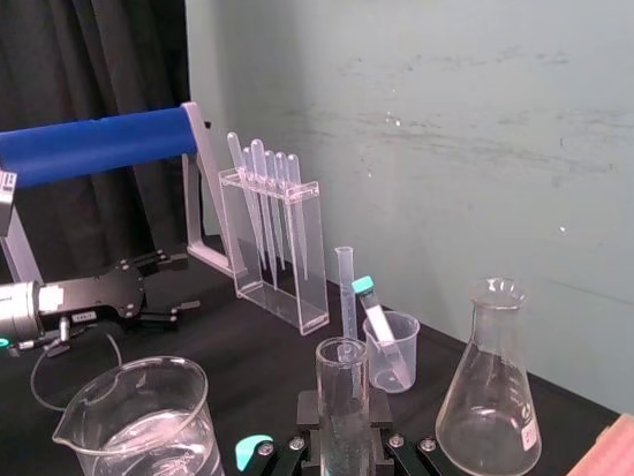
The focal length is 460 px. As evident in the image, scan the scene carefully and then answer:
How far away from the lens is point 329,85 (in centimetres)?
98.2

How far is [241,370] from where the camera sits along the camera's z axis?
520 millimetres

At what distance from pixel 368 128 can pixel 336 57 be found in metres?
0.17

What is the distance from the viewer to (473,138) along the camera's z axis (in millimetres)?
743

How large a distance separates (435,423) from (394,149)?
581 mm

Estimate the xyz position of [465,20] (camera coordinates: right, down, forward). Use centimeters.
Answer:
(22.7, -33.4, 69.6)

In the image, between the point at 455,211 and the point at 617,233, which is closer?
the point at 617,233

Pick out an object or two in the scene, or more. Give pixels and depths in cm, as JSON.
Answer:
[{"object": "tube", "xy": [342, 399], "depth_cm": 14.8}]

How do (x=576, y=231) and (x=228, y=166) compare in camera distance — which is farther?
(x=228, y=166)

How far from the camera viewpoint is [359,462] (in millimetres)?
149

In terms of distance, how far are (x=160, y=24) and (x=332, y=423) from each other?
1.19 meters

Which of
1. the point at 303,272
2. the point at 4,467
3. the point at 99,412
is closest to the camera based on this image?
the point at 99,412

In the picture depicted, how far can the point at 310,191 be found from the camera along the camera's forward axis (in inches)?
21.03

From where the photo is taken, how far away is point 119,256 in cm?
112.3

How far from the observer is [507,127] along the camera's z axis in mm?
692

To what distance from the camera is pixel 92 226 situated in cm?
112.1

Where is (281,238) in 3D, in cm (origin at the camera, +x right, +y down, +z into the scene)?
(-4.7, 0.0, 60.2)

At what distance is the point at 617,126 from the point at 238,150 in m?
0.49
